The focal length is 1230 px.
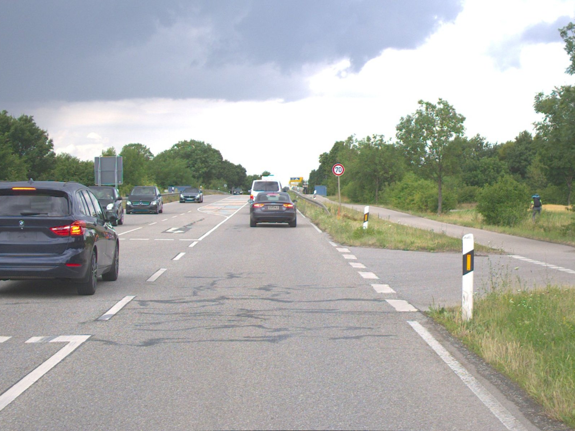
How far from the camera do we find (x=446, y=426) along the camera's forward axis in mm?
8085

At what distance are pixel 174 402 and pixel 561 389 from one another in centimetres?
279

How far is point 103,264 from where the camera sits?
686 inches

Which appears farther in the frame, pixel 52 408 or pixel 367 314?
pixel 367 314

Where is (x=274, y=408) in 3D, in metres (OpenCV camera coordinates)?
(-0.10, 1.36, 8.71)

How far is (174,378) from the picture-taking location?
10132 millimetres

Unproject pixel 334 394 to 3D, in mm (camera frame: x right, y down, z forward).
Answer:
(352, 1351, 9346)

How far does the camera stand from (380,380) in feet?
32.8

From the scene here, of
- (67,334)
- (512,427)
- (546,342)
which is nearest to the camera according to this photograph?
(512,427)

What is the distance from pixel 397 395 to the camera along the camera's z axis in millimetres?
9283

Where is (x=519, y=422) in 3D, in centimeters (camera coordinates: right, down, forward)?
(156, 138, 828)

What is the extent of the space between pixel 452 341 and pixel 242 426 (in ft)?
16.7

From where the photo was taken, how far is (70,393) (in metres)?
9.38

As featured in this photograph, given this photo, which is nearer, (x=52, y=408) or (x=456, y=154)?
(x=52, y=408)

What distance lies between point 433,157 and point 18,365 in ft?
189

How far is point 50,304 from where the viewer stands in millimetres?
16350

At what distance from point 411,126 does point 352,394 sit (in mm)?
59961

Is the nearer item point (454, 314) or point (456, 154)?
point (454, 314)

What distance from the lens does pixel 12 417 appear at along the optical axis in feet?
27.1

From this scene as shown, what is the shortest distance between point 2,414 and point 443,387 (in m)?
3.45

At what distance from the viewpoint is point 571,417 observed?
8056 mm

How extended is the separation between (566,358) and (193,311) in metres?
6.14

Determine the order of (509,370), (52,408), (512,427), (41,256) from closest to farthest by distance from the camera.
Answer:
(512,427) < (52,408) < (509,370) < (41,256)
